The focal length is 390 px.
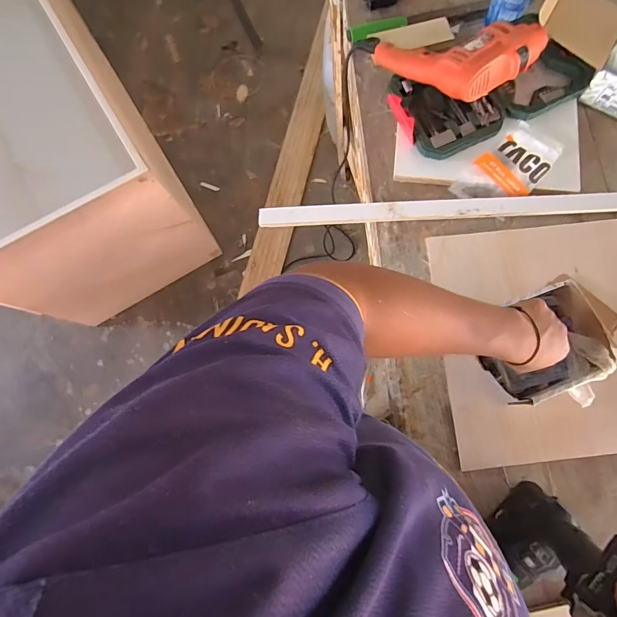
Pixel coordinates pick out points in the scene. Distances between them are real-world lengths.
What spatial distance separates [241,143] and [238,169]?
10.9cm

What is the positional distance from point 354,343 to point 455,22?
2.464 ft

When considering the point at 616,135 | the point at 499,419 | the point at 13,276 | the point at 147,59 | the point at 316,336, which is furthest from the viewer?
the point at 147,59

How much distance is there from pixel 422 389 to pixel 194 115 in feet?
5.13

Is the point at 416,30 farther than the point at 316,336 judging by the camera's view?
Yes

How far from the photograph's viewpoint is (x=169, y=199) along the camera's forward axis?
3.558ft

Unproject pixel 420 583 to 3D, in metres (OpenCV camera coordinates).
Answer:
(0.042, 0.100, 0.139)

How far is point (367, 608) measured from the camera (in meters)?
0.12

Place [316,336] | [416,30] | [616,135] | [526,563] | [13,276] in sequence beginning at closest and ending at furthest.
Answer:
[316,336] < [526,563] < [616,135] < [416,30] < [13,276]

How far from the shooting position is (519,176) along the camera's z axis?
57.6cm

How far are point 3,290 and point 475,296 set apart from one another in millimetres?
1180

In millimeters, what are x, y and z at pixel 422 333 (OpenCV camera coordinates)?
(98, 21, 320)

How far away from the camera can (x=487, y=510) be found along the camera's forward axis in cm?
52.9

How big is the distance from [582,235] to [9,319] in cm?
182.7

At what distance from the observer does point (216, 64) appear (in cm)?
167.3

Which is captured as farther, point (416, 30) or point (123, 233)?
point (123, 233)

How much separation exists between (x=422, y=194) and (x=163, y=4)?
6.102 feet

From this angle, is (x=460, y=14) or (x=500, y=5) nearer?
(x=500, y=5)

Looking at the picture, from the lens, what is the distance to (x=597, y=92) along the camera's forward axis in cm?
59.0

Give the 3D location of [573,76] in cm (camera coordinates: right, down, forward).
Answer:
(45.0, -39.3, 59.8)

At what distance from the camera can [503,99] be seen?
60.5cm

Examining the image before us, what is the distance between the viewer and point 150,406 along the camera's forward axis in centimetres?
13.6

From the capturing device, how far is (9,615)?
0.09 meters
